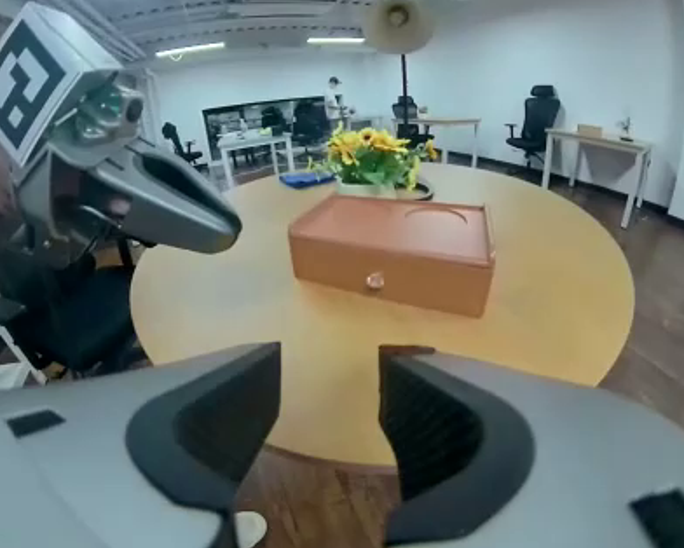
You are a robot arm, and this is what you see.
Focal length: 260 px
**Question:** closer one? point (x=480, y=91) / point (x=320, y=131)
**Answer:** point (x=480, y=91)

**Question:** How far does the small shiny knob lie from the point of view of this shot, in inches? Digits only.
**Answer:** 11.7

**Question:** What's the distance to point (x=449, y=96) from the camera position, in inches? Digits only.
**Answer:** 137.3

